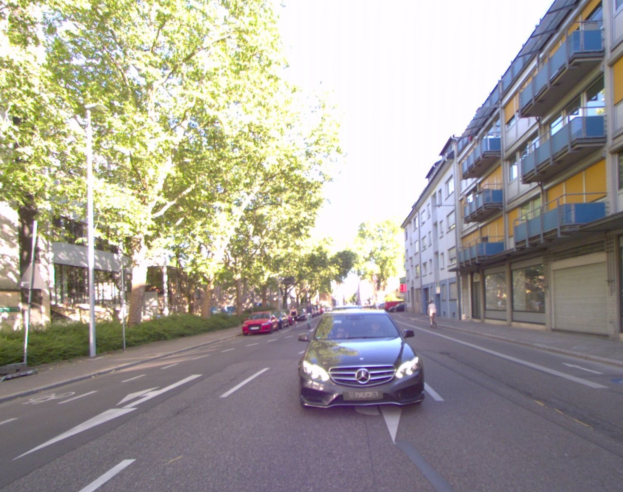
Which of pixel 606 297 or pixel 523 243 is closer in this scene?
pixel 606 297

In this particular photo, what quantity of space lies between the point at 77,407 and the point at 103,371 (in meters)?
4.58

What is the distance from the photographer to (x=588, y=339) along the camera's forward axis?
12777mm

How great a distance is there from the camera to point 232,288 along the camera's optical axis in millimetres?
65765

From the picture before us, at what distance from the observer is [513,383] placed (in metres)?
7.29

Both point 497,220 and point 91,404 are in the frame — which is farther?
point 497,220

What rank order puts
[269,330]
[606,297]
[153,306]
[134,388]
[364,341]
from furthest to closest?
[153,306]
[269,330]
[606,297]
[134,388]
[364,341]

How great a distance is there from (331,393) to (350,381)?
299 mm

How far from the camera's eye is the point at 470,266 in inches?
853

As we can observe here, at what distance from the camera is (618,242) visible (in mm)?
11667

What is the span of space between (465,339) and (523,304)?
17.3 feet

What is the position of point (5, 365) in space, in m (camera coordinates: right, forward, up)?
(-7.91, 10.19, -3.16)

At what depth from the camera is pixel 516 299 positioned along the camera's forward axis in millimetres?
19263

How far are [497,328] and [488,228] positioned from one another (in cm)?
656

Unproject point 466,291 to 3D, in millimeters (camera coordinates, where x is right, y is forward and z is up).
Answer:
(11391, 27321, -3367)

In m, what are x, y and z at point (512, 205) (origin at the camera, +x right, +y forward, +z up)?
(10.37, 19.66, 1.97)

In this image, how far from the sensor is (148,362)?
13141mm

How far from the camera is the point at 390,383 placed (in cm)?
489

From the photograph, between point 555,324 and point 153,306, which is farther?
point 153,306

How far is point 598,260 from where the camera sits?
12652mm

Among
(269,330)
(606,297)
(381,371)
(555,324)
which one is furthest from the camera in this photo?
(269,330)

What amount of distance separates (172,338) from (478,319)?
61.2ft

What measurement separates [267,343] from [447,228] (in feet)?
66.7
